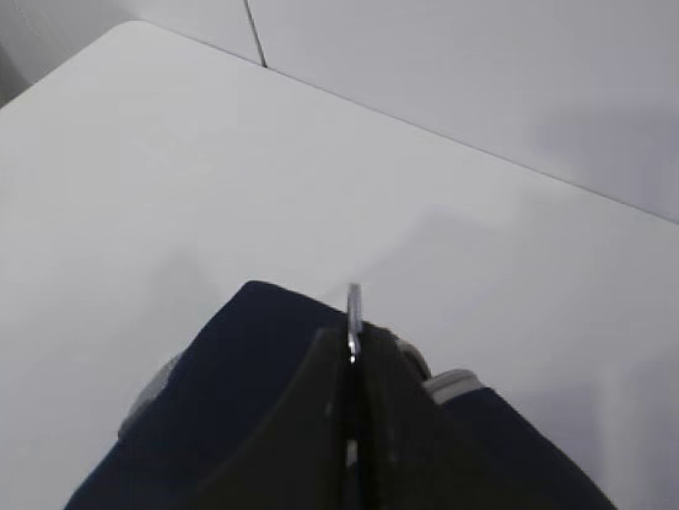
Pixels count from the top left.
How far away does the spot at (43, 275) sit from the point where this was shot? 48.1 centimetres
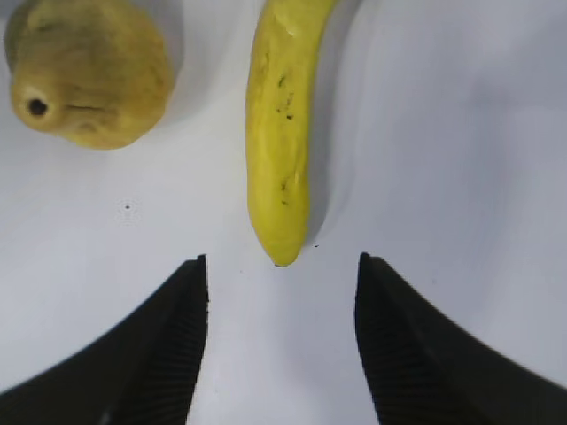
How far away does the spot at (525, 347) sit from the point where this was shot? 29.3 centimetres
